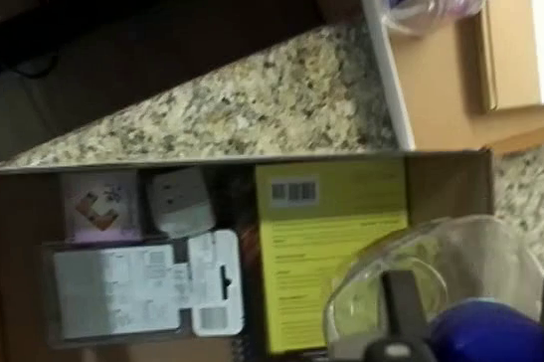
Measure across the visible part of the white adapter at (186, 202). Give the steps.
Real size ≈ 5.1 cm
Edges: (152, 212), (208, 196)
Size in the image = √((208 - 152)² + (212 - 196)²) = 58 px
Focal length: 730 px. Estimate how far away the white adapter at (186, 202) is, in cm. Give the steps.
Depth = focal length · real size / size in the image = 730 · 5.1 / 58 = 64.2 cm
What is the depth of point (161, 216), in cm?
63.5
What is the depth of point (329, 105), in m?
0.71
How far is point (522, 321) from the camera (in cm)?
15.9
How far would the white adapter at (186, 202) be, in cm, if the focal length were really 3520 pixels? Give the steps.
Depth = focal length · real size / size in the image = 3520 · 5.1 / 58 = 309.5 cm
